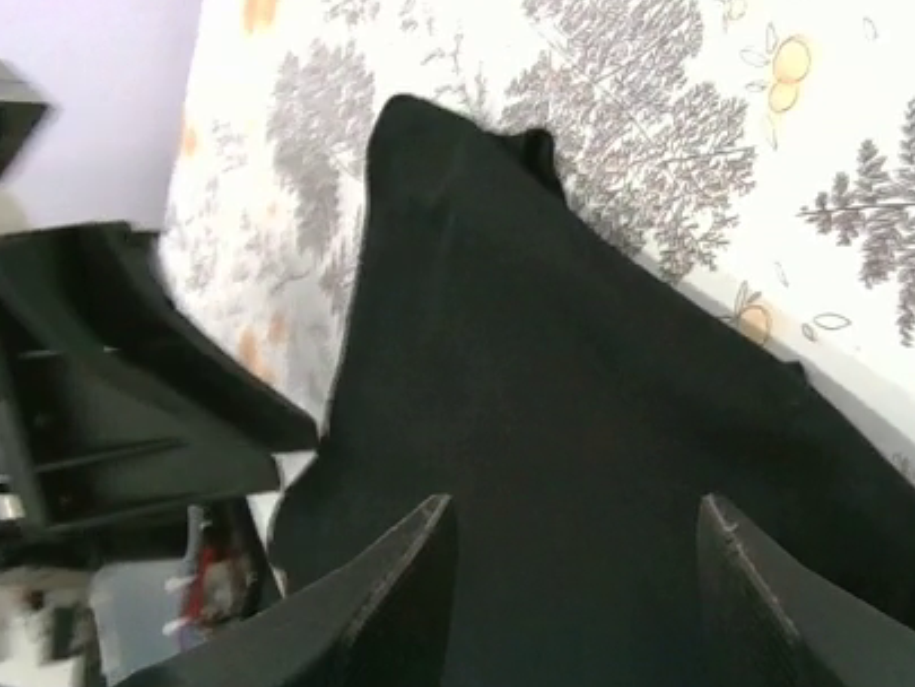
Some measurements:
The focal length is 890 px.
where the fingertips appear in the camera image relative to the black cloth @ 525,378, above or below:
below
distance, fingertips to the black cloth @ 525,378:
11.0 centimeters
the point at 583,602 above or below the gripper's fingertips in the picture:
below
